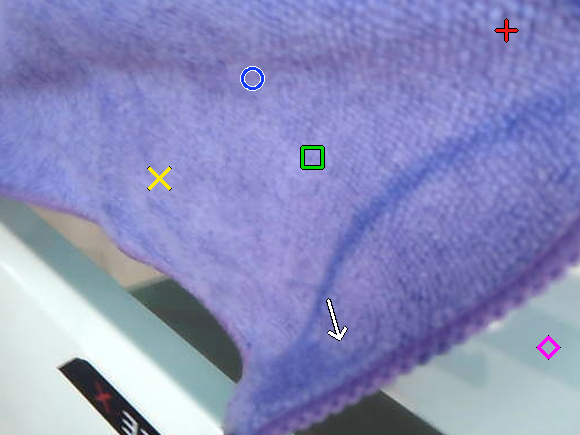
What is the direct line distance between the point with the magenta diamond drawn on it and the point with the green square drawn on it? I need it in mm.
63
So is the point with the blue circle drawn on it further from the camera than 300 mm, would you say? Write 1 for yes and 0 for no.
0
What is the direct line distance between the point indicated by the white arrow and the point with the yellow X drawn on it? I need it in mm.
77
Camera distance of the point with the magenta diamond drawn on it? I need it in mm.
101
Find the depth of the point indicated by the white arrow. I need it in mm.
123
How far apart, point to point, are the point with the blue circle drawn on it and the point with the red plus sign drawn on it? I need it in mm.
58
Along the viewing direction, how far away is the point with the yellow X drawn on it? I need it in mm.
162
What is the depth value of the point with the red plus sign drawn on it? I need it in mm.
84
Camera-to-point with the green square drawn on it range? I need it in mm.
121
